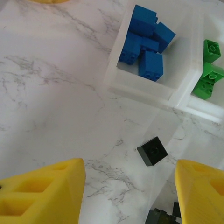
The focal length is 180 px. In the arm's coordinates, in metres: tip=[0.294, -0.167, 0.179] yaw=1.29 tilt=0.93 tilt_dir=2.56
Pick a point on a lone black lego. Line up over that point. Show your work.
Lone black lego: at (152, 151)
Spot straight below the gripper: (83, 174)
Gap right in the picture ~ 0.092 m
Gap up in the picture ~ 0.033 m
Picture right, in the arm's axes = (cos(yaw), sin(yaw)) = (cos(1.29), sin(1.29)) = (0.277, 0.961)
Picture up, in the arm's axes = (-sin(yaw), cos(yaw)) = (-0.961, 0.277)
Move = gap right * picture right + gap up * picture up = 0.092 * (0.277, 0.961) + 0.033 * (-0.961, 0.277) = (-0.006, 0.098) m
Goal = tip + move = (0.294, -0.167) + (-0.006, 0.098) = (0.288, -0.069) m
Length of the move = sqrt((-0.006)**2 + 0.098**2) = 0.098 m
Lined up before moving (within 0.02 m)? 0.098 >= 0.02, so no
